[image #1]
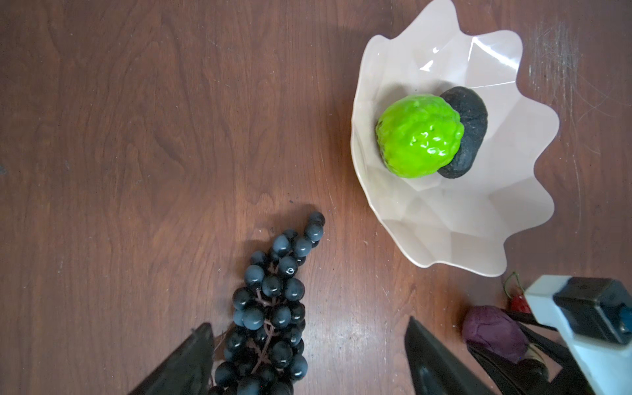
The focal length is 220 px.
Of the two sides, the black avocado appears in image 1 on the right.
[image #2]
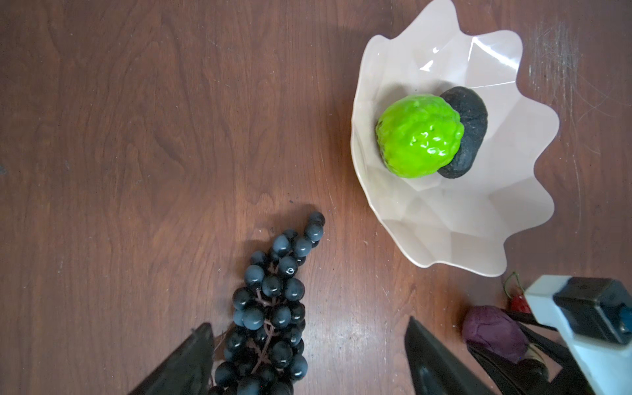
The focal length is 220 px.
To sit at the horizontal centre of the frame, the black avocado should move left.
